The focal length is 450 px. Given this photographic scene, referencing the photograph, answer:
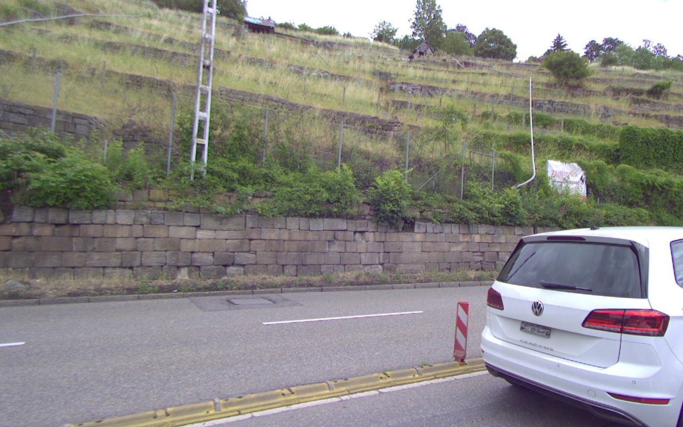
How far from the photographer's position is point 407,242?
12859 mm

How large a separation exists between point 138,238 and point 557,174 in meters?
14.5

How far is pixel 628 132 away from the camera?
21.2 metres

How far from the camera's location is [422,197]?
1378cm

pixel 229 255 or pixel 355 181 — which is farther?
pixel 355 181

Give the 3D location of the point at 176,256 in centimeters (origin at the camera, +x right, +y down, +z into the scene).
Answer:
(-366, 93, 1020)

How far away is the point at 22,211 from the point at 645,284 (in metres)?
10.2

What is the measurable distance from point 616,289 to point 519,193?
13.7m

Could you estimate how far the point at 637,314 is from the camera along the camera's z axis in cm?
256

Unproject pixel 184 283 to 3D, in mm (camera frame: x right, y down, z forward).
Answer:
(-3316, 1443, 9663)

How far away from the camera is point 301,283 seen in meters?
10.8

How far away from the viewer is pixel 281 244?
11.2 meters

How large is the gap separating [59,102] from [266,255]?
677 cm

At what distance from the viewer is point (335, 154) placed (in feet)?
44.4

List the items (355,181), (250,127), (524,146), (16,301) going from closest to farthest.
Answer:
(16,301) → (250,127) → (355,181) → (524,146)

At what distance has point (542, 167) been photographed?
1862 centimetres

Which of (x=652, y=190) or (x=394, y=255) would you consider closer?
(x=394, y=255)

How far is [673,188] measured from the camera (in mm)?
18213

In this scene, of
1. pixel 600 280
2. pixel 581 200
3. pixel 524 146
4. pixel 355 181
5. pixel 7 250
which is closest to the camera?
pixel 600 280

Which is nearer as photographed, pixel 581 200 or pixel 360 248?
pixel 360 248

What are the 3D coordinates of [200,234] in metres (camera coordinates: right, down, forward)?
(-3.20, 0.48, 10.40)

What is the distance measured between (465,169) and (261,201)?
7.81 metres

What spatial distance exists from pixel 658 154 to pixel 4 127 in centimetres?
2622
